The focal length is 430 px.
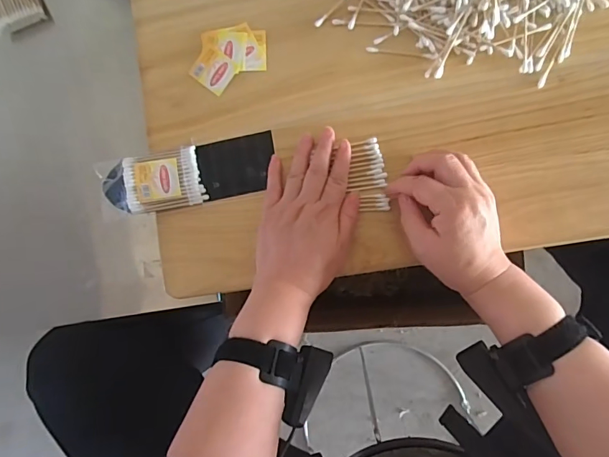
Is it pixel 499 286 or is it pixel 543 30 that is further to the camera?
pixel 543 30

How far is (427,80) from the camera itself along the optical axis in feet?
1.427

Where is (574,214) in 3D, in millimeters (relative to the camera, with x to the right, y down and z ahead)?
(266, -14, 414)

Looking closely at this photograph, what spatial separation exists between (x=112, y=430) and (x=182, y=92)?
404mm

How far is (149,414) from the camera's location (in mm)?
554

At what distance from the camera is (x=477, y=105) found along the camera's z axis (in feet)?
1.419

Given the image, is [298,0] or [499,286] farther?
[298,0]

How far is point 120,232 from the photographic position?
1.643 feet

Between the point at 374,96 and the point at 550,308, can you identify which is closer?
the point at 550,308

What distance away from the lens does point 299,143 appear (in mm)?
438

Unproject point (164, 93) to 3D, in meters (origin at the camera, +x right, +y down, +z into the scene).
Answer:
(-0.149, -0.144, 0.464)

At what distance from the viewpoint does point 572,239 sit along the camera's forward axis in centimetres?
41.3

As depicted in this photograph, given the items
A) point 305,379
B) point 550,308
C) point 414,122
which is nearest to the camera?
point 550,308

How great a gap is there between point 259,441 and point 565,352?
0.814 ft

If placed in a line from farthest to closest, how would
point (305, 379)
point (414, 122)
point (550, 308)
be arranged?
point (414, 122)
point (305, 379)
point (550, 308)

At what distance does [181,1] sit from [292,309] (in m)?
0.349

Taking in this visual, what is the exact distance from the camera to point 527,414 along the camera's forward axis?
0.360 metres

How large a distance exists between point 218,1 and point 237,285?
0.303m

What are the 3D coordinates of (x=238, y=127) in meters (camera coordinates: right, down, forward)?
(-0.069, -0.105, 0.454)

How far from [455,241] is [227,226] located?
8.97 inches

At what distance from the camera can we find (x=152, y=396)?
0.563 meters

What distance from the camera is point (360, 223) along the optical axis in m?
0.434

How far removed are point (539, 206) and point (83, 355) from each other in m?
0.536
